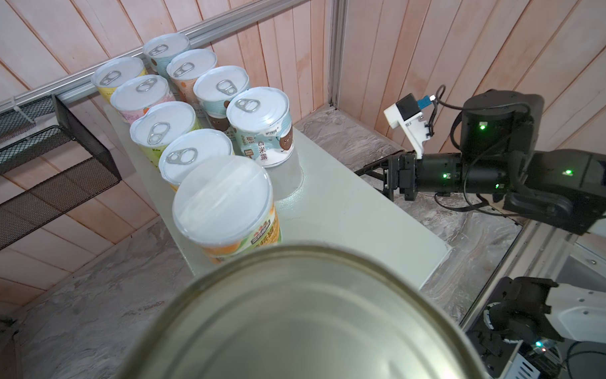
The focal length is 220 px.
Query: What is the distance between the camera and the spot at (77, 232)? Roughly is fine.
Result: 56 centimetres, roughly.
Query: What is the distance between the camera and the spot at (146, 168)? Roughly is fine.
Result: 30 centimetres, roughly.
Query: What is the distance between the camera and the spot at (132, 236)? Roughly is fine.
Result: 66 centimetres, roughly.
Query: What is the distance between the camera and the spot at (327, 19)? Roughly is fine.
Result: 74 centimetres, roughly.
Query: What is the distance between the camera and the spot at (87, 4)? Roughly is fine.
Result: 38 centimetres, roughly.
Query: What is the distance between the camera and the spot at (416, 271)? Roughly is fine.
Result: 22 centimetres, roughly.
